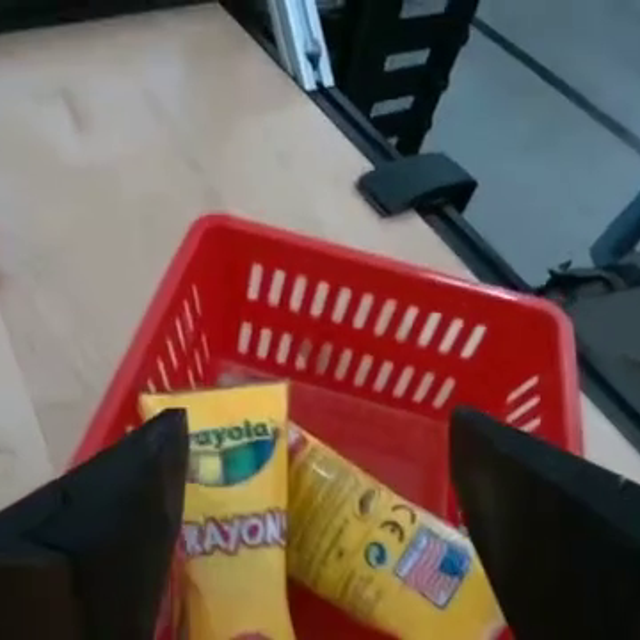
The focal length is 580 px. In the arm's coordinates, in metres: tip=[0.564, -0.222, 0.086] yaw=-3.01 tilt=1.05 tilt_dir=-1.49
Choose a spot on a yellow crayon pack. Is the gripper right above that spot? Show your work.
Yellow crayon pack: pixel (233, 527)
Spot straight below the gripper: (294, 493)
Gap right in the image ≈ -0.014 m
Gap up in the image ≈ -0.012 m
Image right, in the arm's axes = (cos(yaw), sin(yaw)) = (cos(-3.01), sin(-3.01)) = (-0.991, -0.131)
Image up, in the arm's axes = (-sin(yaw), cos(yaw)) = (0.131, -0.991)
Move = gap right * image right + gap up * image up = -0.014 * (-0.991, -0.131) + (-0.012) * (0.131, -0.991) = (0.012, 0.014) m
Target = tip + move = (0.564, -0.222) + (0.012, 0.014) = (0.576, -0.208) m
Distance to move = sqrt(0.012^2 + 0.014^2) = 0.018 m
Lined up (within 0.02 m)? 0.018 < 0.02, so yes
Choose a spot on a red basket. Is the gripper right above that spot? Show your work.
Red basket: pixel (395, 340)
Spot straight below the gripper: (294, 493)
Gap right in the image ≈ 0.036 m
Gap up in the image ≈ 0.059 m
Image right, in the arm's axes = (cos(yaw), sin(yaw)) = (cos(-3.01), sin(-3.01)) = (-0.991, -0.131)
Image up, in the arm's axes = (-sin(yaw), cos(yaw)) = (0.131, -0.991)
Move = gap right * image right + gap up * image up = 0.036 * (-0.991, -0.131) + 0.059 * (0.131, -0.991) = (-0.028, -0.063) m
Target = tip + move = (0.564, -0.222) + (-0.028, -0.063) = (0.536, -0.285) m
Distance to move = sqrt((-0.028)^2 + (-0.063)^2) = 0.069 m
Lined up (within 0.02 m)? 0.069 >= 0.02, so no
